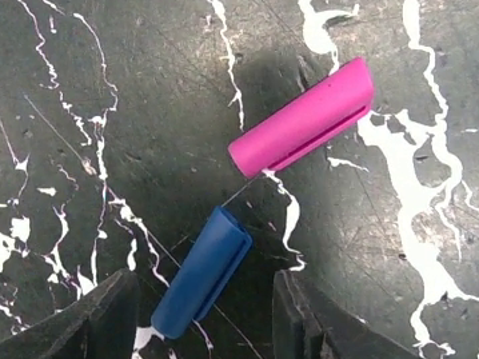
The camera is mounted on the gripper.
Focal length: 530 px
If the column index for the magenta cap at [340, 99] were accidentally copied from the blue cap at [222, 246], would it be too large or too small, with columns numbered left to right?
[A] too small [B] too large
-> [A]
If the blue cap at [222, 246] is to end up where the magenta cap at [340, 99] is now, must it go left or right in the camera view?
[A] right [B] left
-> [A]
